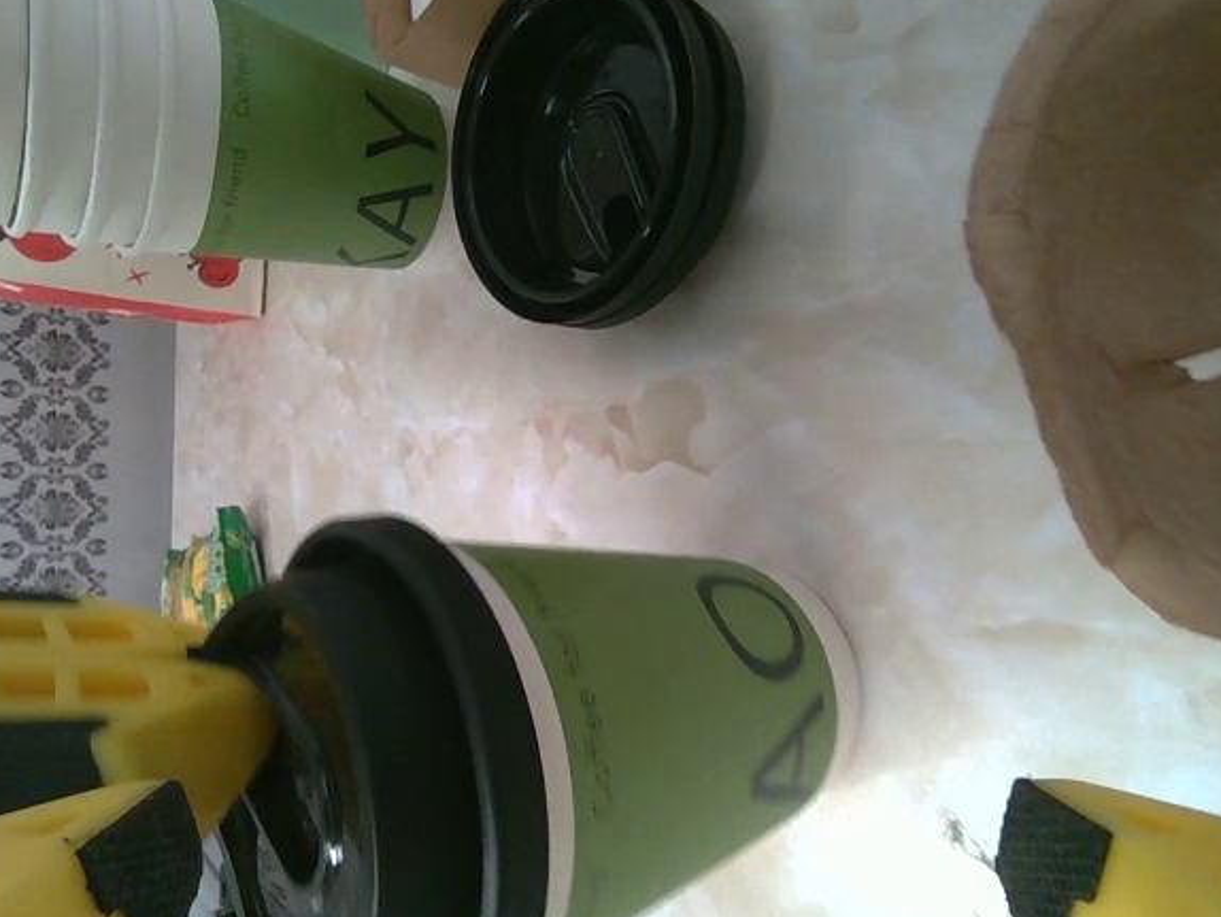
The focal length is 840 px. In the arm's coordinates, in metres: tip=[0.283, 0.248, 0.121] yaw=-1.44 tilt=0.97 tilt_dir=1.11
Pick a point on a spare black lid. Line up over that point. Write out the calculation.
Spare black lid: pixel (598, 147)
Where the gripper would land: (1028, 693)
Gap right in the picture ≈ -0.097 m
Gap up in the picture ≈ 0.136 m
Picture right, in the arm's axes = (cos(yaw), sin(yaw)) = (cos(-1.44), sin(-1.44)) = (0.130, -0.991)
Picture up, in the arm's axes = (-sin(yaw), cos(yaw)) = (0.991, 0.130)
Move = gap right × picture right + gap up × picture up = -0.097 × (0.130, -0.991) + 0.136 × (0.991, 0.130) = (0.122, 0.114) m
Goal = tip + move = (0.283, 0.248) + (0.122, 0.114) = (0.405, 0.362) m
Length of the move = √(0.122² + 0.114²) = 0.167 m
Lined up to begin with (within 0.02 m)? 0.167 ≥ 0.02, so no
